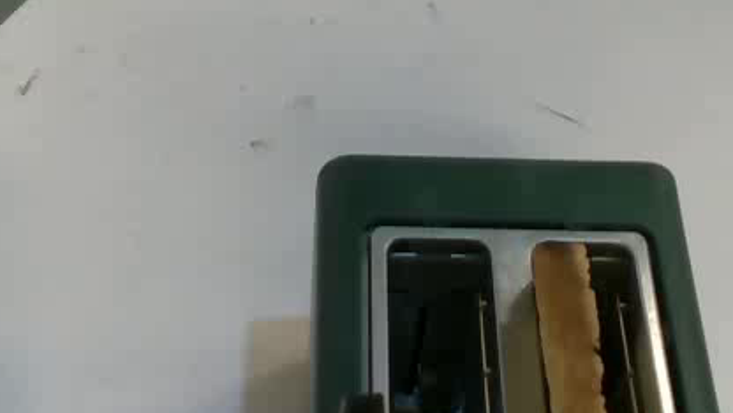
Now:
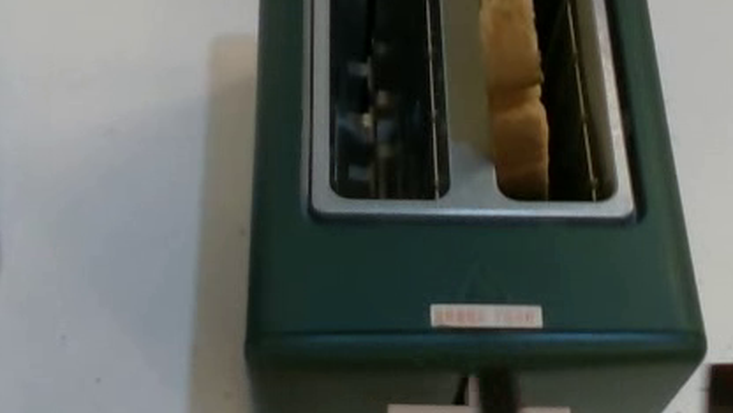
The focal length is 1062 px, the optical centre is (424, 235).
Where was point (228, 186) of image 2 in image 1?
out of view
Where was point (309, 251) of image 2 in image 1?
out of view
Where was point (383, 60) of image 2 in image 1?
[429, 391]
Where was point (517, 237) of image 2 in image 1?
out of view
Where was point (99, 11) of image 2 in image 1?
[133, 291]
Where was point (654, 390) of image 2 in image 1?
out of view
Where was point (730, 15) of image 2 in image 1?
out of view
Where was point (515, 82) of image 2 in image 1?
out of view
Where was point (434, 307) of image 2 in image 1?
out of view
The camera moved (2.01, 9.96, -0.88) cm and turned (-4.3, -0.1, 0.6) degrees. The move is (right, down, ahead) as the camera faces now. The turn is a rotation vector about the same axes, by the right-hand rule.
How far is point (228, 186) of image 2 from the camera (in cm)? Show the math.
Same point in image 1: out of view, so can't triangulate
Depth by eye ≈ 48.3 cm
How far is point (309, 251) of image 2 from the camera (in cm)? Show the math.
Same point in image 1: out of view, so can't triangulate
Depth by eye ≈ 29.2 cm
